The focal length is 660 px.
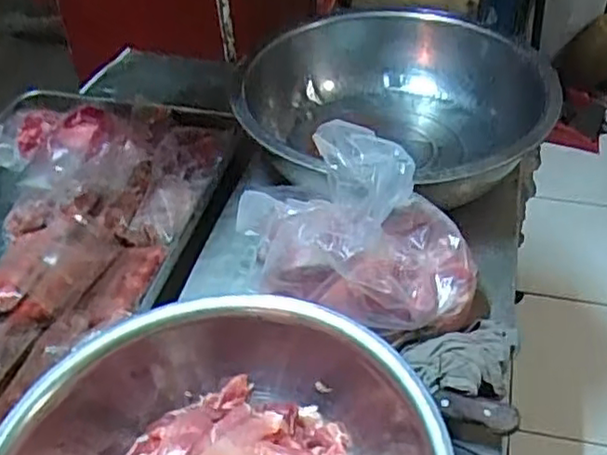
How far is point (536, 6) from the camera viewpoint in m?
1.847

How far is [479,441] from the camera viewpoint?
63.3 centimetres

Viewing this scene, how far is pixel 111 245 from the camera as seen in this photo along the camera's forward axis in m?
0.824

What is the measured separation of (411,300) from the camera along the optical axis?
0.661 metres

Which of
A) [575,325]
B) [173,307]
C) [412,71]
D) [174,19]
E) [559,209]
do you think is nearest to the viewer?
[173,307]

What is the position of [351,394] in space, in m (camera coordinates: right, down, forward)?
(0.051, 0.173, 0.678)

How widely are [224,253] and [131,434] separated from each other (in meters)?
0.256

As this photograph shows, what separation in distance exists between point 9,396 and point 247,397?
223 millimetres

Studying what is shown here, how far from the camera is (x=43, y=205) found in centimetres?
84.0

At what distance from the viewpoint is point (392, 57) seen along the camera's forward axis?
3.689 feet

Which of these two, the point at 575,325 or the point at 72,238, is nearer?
the point at 72,238

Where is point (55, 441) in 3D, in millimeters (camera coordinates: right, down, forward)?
(-257, 224, 708)

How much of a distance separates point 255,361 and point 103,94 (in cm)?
67.8

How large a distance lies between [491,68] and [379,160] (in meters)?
0.410

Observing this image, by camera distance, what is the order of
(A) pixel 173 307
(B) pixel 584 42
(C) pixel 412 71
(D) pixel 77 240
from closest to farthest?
(A) pixel 173 307
(D) pixel 77 240
(C) pixel 412 71
(B) pixel 584 42

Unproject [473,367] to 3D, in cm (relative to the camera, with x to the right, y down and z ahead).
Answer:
(17.3, 14.2, 65.5)

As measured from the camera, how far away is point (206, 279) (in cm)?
81.4

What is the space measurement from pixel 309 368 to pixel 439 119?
22.13 inches

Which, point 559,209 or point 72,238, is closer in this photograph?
point 72,238

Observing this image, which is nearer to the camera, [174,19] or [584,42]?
[174,19]

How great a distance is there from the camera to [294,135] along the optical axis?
1.043 meters

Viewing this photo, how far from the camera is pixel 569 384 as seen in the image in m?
1.546

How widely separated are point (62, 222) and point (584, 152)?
1.668 m
